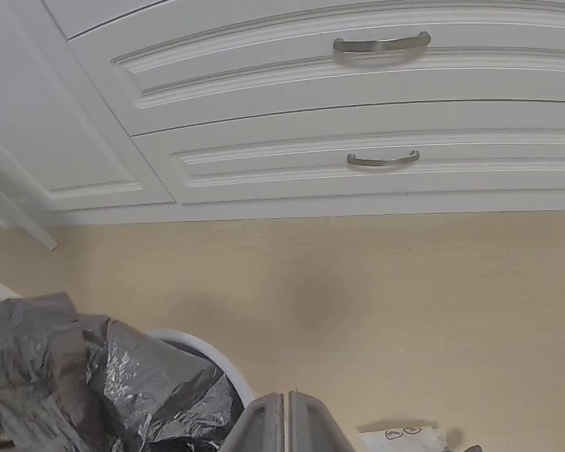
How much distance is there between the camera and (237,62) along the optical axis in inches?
14.82

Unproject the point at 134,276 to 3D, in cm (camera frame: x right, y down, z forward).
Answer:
(-32.2, 11.0, 67.2)

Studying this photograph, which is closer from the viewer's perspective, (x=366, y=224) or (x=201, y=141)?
(x=201, y=141)

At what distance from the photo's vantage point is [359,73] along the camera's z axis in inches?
14.55

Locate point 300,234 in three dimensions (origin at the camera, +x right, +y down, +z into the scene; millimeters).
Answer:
(36, 17, 636)

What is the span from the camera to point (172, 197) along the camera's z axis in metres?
0.636

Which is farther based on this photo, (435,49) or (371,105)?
(371,105)

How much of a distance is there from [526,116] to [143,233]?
0.772m

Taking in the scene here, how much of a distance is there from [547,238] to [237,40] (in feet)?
2.001

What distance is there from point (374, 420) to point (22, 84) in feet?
2.482

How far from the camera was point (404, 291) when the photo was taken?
0.523 meters

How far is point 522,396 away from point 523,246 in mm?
261

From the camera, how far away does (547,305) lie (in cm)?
44.1

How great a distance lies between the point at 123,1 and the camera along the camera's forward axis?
1.037 ft

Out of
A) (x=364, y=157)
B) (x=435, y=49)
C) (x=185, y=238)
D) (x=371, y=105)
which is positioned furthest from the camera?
(x=185, y=238)

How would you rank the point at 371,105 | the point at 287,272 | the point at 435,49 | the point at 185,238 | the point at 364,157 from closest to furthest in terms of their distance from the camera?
the point at 435,49 < the point at 371,105 < the point at 364,157 < the point at 287,272 < the point at 185,238

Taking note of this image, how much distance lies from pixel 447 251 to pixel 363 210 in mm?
171

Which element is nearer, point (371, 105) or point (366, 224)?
point (371, 105)

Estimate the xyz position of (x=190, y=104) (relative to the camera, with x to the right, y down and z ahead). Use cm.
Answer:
(-13.0, -17.2, 43.9)

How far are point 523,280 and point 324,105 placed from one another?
17.24 inches

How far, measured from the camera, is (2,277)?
781 millimetres

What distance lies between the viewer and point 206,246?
2.207ft

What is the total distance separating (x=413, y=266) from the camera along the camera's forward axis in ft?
1.785
